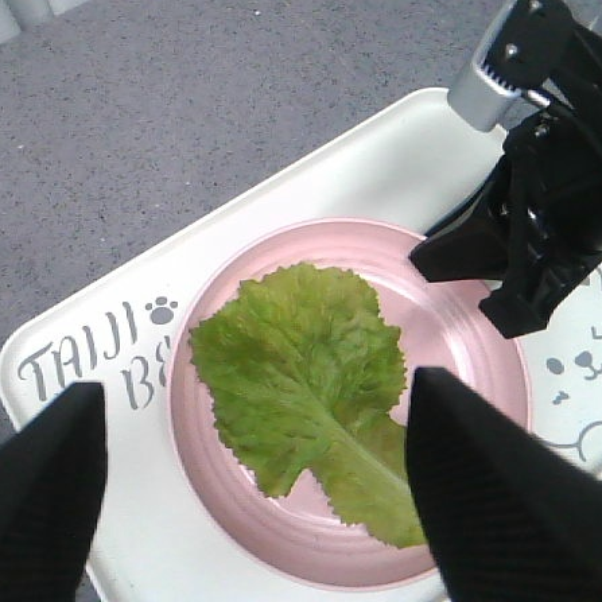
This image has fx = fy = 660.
Q1. Does the pink plate at (x=291, y=533) appear on the left or right relative to the tool tip?
[A] right [B] left
A1. [A]

Q2. Identify whether the end effector should move up or down in the wrist image to point at the pink plate at (x=291, y=533).
[A] down [B] up
A2. [A]

Q3. Along the approach direction, how far is the pink plate at (x=291, y=533) past the fingertips?
[A] 9.4 centimetres [B] 38.1 centimetres [C] 76.9 centimetres [D] 18.9 centimetres
A3. [D]

